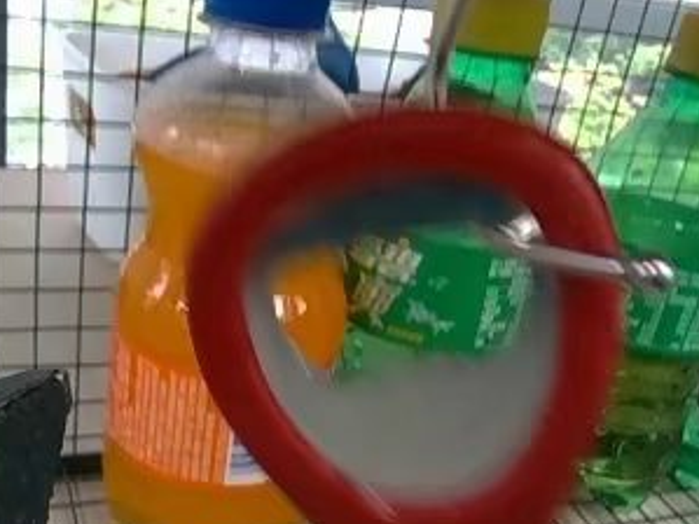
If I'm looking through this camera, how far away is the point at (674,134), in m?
The range from the camera to the point at (674,134) is 0.283 metres.

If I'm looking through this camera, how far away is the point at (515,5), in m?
The range from the camera to the point at (515,5) is 0.246 metres.

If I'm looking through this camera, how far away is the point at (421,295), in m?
The range from the camera to the point at (421,295) is 0.249 metres.

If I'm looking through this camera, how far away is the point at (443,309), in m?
The range from the camera to the point at (443,309) is 0.249 metres.

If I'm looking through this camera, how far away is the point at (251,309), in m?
The range from the camera to the point at (251,309) is 0.101 metres.

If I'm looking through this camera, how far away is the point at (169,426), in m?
The range from the camera to the point at (169,426) is 0.236 metres.

